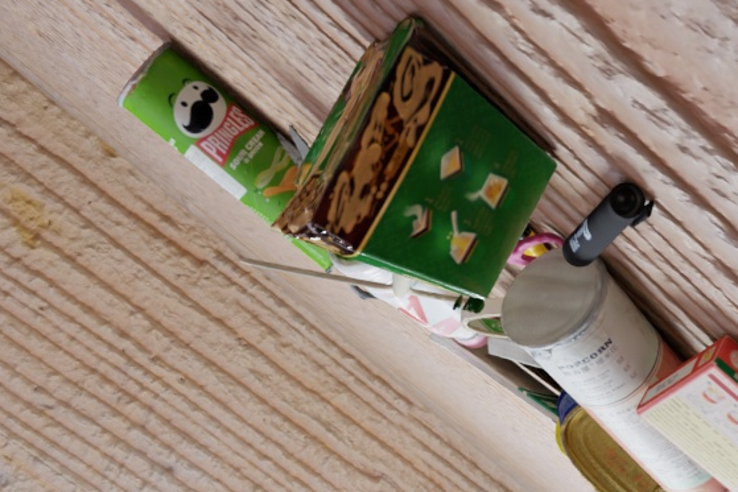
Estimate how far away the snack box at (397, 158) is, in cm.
61.8
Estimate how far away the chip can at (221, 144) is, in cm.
107.6
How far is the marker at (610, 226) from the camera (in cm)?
62.1
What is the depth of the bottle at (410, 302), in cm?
103.3
